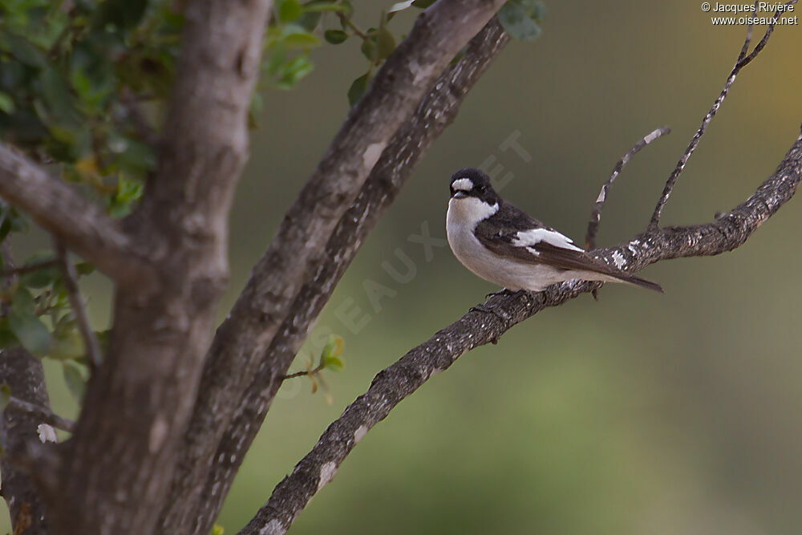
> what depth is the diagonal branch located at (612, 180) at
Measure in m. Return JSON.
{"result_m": 0.676}
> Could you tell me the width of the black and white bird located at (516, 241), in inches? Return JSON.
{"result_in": 1.8}
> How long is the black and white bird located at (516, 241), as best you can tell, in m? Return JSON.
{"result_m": 0.139}
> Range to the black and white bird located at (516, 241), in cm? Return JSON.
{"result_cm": 73.6}
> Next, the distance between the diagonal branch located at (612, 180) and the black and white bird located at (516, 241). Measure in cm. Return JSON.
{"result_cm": 8.3}
